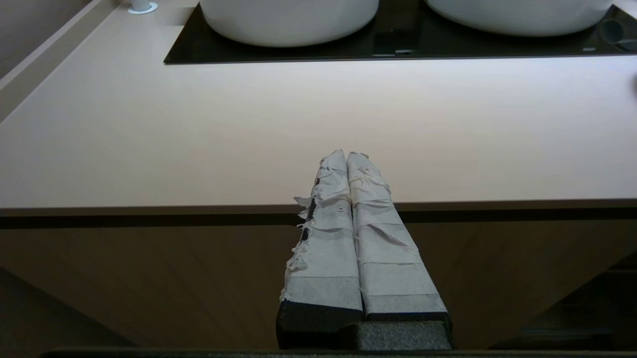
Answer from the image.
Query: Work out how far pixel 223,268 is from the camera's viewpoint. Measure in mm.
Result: 389
